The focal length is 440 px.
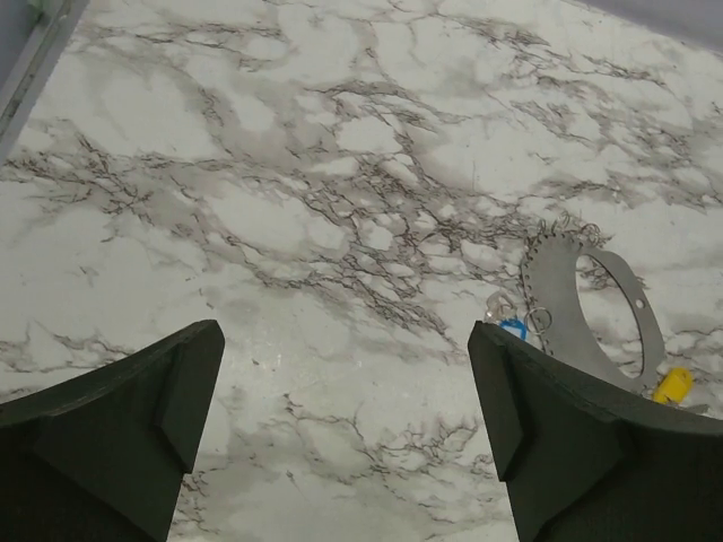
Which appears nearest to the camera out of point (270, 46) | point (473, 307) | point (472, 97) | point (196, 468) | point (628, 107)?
point (196, 468)

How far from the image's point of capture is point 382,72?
423mm

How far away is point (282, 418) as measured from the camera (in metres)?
0.317

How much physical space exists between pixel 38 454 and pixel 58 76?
40.4 centimetres

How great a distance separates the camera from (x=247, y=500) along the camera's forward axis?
298mm

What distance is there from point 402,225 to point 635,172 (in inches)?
10.26

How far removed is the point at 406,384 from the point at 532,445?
244mm

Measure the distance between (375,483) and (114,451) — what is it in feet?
0.857

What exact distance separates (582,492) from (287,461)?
266 millimetres

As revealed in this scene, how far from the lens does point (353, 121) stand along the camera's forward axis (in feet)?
1.314

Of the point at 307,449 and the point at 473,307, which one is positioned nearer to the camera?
the point at 307,449

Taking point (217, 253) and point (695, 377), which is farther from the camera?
point (695, 377)

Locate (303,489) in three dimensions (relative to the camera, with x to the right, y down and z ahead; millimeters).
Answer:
(-43, 148, 306)

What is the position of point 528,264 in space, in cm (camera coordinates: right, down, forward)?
(14.4, -1.0, 39.0)

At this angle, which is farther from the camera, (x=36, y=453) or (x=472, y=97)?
(x=472, y=97)

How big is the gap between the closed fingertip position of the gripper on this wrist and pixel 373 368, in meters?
0.198

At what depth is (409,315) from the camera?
0.357 m

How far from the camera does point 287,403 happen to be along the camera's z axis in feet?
1.051

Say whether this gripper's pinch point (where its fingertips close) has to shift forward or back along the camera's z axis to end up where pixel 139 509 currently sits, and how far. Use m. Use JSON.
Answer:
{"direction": "back", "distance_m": 0.052}

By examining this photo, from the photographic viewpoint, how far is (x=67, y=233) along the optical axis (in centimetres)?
32.5

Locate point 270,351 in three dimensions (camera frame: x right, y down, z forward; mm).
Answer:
(-70, 56, 328)

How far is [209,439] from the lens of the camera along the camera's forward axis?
0.304 metres

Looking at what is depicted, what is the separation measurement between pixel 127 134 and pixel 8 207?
0.329 feet

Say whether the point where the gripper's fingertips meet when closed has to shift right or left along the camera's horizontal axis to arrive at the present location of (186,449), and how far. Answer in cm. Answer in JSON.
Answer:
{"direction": "left", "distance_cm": 4.3}

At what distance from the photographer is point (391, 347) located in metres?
0.347

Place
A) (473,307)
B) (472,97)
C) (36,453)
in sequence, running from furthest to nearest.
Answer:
(472,97)
(473,307)
(36,453)

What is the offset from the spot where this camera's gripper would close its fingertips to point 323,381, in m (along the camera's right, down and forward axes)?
(-0.024, 0.059, 0.181)
